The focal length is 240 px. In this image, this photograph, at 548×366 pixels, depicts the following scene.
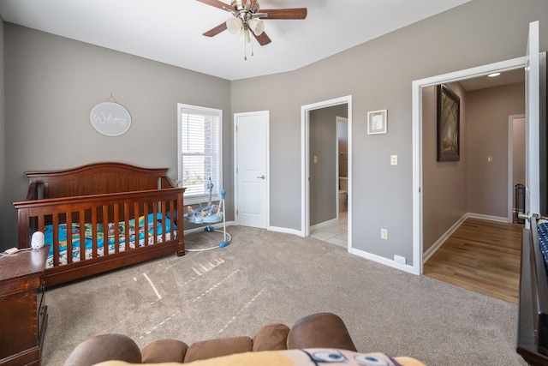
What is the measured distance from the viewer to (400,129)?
2.65 meters

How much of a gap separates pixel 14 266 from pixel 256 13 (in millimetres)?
2497

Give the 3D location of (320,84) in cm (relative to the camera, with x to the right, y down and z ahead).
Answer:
(67, -142, 348)

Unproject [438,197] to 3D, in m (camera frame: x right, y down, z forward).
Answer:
(2.31, 0.20, 3.39)

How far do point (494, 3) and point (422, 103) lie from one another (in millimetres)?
970

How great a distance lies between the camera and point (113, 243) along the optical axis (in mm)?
2568

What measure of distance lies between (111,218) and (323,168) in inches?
131

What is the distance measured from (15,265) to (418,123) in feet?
11.2

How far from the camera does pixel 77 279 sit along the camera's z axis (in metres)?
2.42

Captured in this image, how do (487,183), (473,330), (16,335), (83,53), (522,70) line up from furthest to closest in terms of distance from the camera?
(487,183)
(522,70)
(83,53)
(473,330)
(16,335)

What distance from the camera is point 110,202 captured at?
250 cm

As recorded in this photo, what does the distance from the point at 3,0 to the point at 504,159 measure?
7323 millimetres

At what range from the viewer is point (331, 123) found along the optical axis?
15.1 ft

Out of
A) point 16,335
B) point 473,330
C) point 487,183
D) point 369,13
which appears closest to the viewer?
point 16,335

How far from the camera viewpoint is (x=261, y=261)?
2875mm

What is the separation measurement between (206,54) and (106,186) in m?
2.19

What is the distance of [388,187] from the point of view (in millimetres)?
2783

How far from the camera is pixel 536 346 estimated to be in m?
0.49

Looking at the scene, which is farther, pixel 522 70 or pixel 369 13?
pixel 522 70

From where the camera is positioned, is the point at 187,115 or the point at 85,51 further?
the point at 187,115

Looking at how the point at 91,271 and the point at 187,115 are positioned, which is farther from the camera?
the point at 187,115

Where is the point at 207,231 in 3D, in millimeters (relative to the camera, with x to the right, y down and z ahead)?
(-1127, 829, 4113)

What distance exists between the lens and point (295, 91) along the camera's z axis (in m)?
3.82
